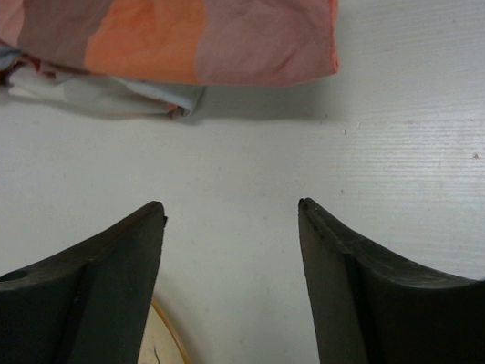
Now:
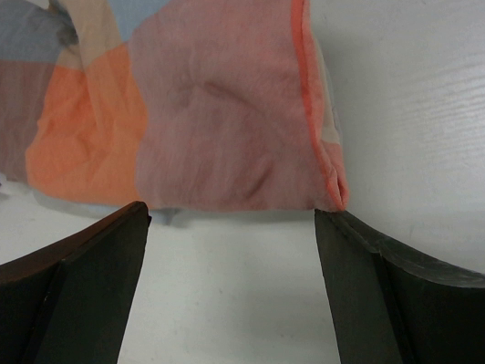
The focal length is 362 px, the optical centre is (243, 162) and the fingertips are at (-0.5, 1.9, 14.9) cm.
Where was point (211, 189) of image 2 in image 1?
[252, 63]
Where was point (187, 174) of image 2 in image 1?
[236, 54]
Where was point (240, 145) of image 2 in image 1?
[279, 35]
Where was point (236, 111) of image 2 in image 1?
[282, 14]
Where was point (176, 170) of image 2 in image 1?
[228, 51]
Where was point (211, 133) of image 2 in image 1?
[259, 29]
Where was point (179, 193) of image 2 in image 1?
[227, 66]
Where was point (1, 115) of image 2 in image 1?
[59, 14]
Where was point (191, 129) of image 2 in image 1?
[247, 28]
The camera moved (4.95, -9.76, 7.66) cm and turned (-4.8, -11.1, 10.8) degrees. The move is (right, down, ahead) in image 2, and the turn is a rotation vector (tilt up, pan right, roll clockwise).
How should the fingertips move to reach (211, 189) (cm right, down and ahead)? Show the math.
In image 1: (252, 63)
Lens distortion: small
Corrected for the turn = (252, 63) rotated by (4.8, 11.1, -10.8) degrees = (301, 21)
Disparity in y = 21 − 189 = -168 px
Pixels from centre = 21 − 162 = -141 px
Depth = (focal length × move down − pixels from centre × move ahead) / disparity = (362 × (-9.76) − (-141) × 7.66) / (-168) = (-3533.12 − (-1080.06)) / (-168) = -2453.06 / (-168) = 14.6 cm
Right of the camera = (x − centre x) × depth / focal length = (211 − 243) × 14.6 / 362 = -1.3 cm
Down from the camera = (y − centre y) × depth / focal length = (189 − 162) × 14.6 / 362 = 1.1 cm
Offset = (right, down, depth) − fingertips = (-1.3, 1.1, 14.6) − (-0.5, 1.9, 14.9) = (-0.8, -0.8, -0.3) cm
Between the fingers? yes
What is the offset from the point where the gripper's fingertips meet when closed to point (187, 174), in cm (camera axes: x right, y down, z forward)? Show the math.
In image 1: (236, 54)
Lens distortion: small
Corrected for the turn = (236, 54) rotated by (4.8, 11.1, -10.8) degrees = (283, 16)
Disparity in y = 16 − 174 = -158 px
Pixels from centre = 16 − 162 = -146 px
Depth = (focal length × move down − pixels from centre × move ahead) / disparity = (362 × (-9.76) − (-146) × 7.66) / (-158) = (-3533.12 − (-1118.36)) / (-158) = -2414.76 / (-158) = 15.3 cm
Right of the camera = (x − centre x) × depth / focal length = (187 − 243) × 15.3 / 362 = -2.4 cm
Down from the camera = (y − centre y) × depth / focal length = (174 − 162) × 15.3 / 362 = 0.5 cm
Offset = (right, down, depth) − fingertips = (-2.4, 0.5, 15.3) − (-0.5, 1.9, 14.9) = (-1.9, -1.4, 0.4) cm
Between the fingers? maybe
